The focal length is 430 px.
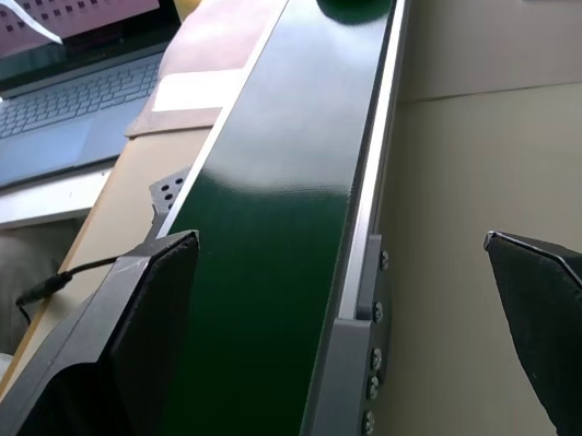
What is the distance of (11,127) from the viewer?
0.609m

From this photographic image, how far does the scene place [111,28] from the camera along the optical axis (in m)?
0.641

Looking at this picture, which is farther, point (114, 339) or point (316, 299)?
point (316, 299)

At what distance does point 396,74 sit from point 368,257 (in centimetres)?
11.6

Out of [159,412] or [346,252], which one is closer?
[159,412]

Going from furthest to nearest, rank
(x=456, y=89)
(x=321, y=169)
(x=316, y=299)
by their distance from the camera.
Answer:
(x=456, y=89)
(x=321, y=169)
(x=316, y=299)

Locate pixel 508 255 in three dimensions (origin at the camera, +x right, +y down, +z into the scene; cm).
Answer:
(4.8, 0.8, 9.4)

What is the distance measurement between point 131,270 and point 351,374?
0.269ft

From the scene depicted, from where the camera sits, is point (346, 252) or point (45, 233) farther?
point (45, 233)

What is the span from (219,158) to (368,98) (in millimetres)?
80

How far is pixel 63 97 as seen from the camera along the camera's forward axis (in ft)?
1.987

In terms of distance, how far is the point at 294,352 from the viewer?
0.142 meters

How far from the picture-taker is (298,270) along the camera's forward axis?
16.3 centimetres

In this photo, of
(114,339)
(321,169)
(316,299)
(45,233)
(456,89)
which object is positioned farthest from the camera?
(45,233)

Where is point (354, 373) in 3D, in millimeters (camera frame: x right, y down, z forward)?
(20, 48, 131)

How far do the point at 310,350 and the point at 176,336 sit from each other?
66 mm

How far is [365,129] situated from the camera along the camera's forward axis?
0.660 ft

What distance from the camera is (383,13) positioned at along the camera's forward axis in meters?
0.258

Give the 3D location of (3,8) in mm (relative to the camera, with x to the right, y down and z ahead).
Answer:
(-418, -306, 639)

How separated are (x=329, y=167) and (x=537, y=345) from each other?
0.125 metres

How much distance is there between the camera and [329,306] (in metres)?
0.149

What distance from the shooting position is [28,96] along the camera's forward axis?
0.654 m
